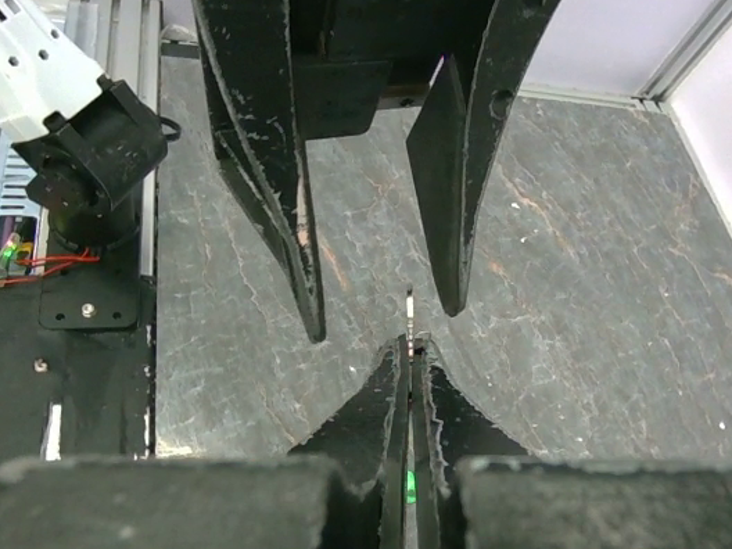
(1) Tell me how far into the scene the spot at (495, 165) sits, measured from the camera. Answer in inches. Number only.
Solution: 27.9
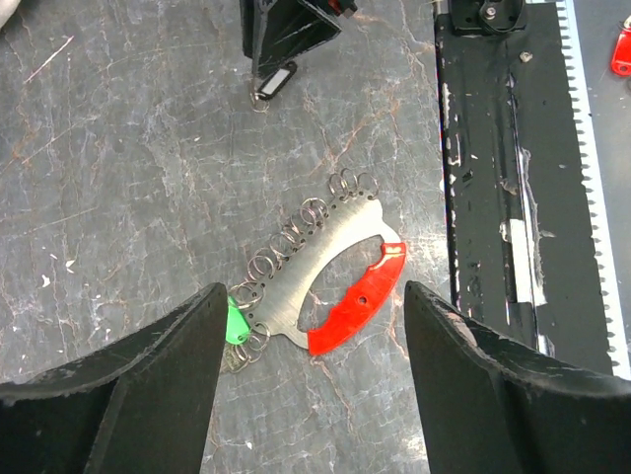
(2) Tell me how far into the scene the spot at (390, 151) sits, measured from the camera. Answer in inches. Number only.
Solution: 15.0
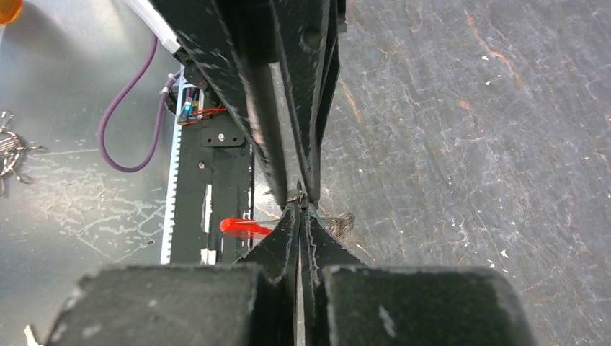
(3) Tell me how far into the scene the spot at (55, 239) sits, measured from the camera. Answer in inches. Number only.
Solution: 17.9
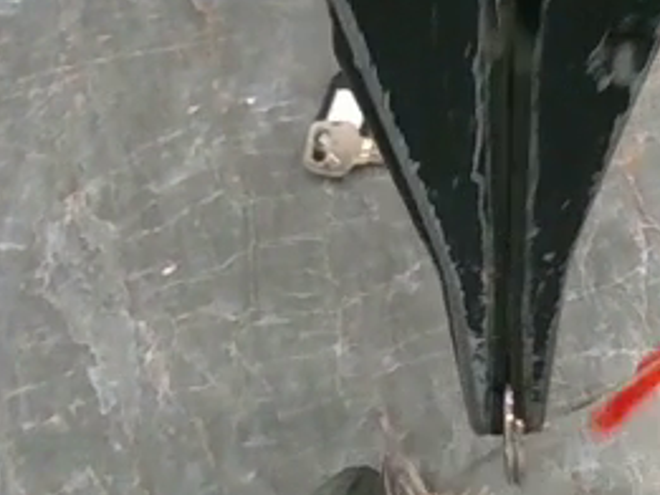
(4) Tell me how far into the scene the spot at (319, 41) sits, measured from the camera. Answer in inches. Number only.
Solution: 18.9
